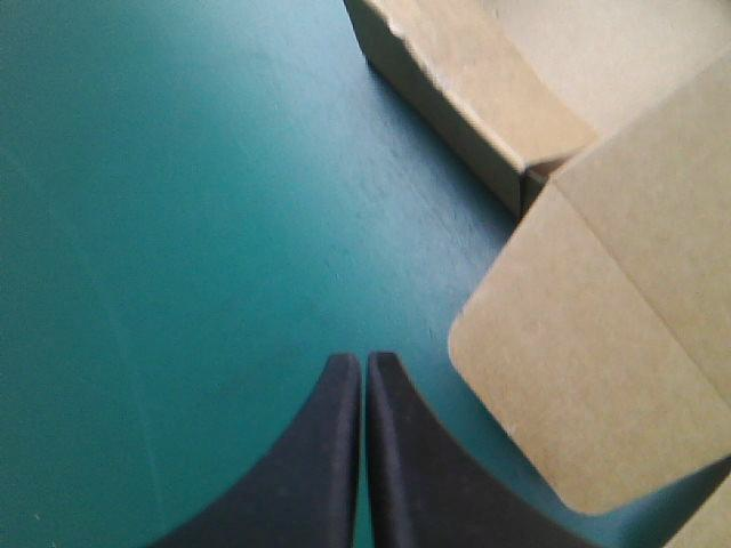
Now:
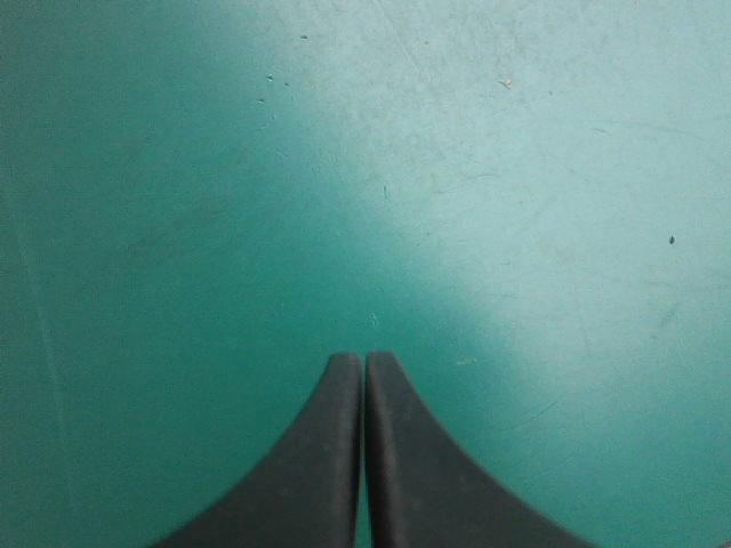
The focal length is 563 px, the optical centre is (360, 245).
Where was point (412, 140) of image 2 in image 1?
[449, 293]
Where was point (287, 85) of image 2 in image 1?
[346, 251]
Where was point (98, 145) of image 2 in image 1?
[198, 303]
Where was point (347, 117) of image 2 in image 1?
[395, 275]
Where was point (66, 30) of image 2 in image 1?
[174, 214]
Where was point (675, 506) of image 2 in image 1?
out of view
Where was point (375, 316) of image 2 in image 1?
hidden
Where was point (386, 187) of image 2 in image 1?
[430, 332]
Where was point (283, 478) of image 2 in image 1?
on the gripper
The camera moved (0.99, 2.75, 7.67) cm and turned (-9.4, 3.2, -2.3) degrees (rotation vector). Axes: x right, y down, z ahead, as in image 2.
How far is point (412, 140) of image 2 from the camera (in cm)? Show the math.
In image 1: (449, 293)
Lens distortion: small
With the camera's turn undone = (449, 293) rotated by (9.4, -3.2, 2.3) degrees = (417, 203)
Parallax in y = 203 - 140 = 63 px
Pixels from centre = 203 - 245 = -42 px
Depth = (focal length × move down - pixels from centre × move ahead) / parallax = (563 × 2.75 - (-42) × 7.67) / 63 = (1548.25 - (-322.14)) / 63 = 1870.39 / 63 = 29.7 cm
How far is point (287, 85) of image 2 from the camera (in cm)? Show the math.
In image 1: (346, 251)
Lens distortion: small
With the camera's turn undone = (346, 251) rotated by (9.4, -3.2, 2.3) degrees = (316, 157)
Parallax in y = 157 - 85 = 72 px
Pixels from centre = 157 - 245 = -88 px
Depth = (focal length × move down - pixels from centre × move ahead) / parallax = (563 × 2.75 - (-88) × 7.67) / 72 = (1548.25 - (-674.96)) / 72 = 2223.21 / 72 = 30.9 cm
